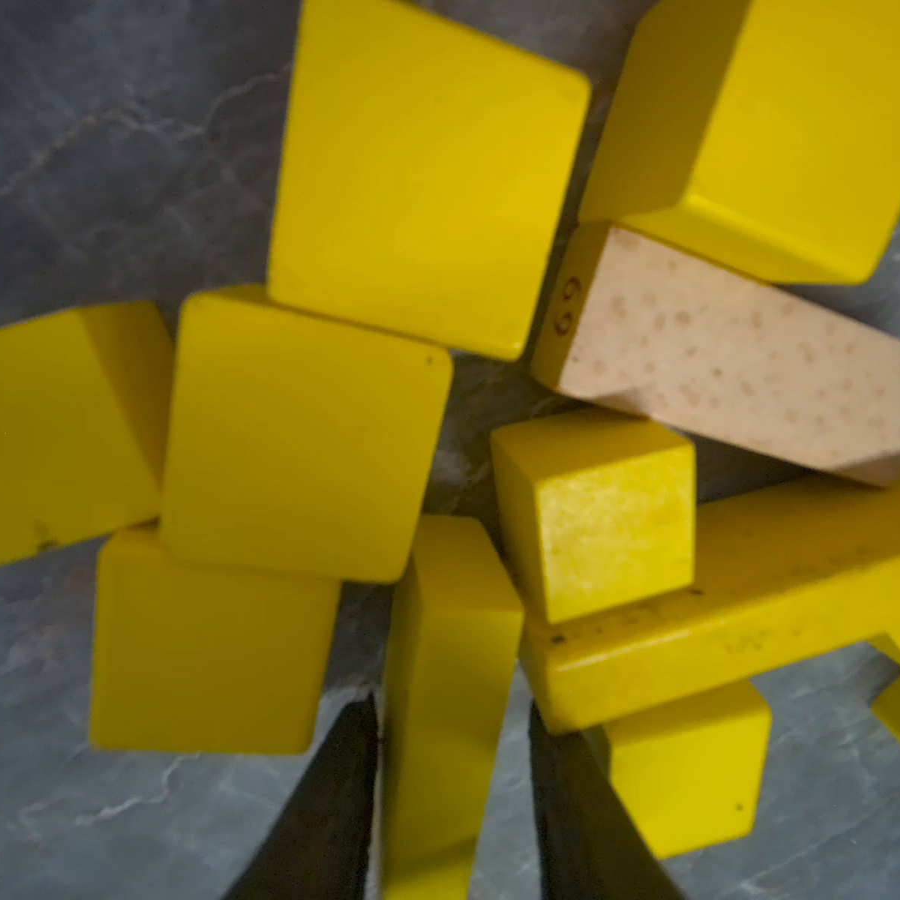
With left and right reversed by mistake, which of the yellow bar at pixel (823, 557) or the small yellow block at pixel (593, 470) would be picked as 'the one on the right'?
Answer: the small yellow block
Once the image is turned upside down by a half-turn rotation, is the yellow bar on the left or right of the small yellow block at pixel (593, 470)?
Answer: left
